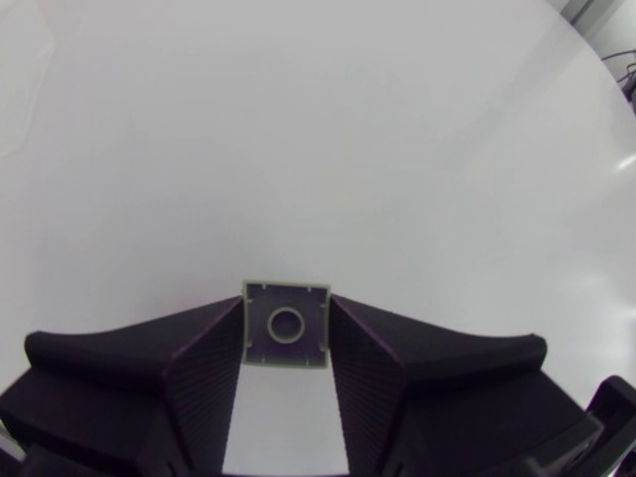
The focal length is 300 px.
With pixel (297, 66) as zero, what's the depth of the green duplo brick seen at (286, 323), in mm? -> -77 mm.
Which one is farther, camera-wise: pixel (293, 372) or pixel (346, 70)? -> Pixel (346, 70).
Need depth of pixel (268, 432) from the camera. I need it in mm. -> 135 mm.
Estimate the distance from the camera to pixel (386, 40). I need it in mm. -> 191 mm.
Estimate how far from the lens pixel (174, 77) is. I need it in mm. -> 169 mm.
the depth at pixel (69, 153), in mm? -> 152 mm.
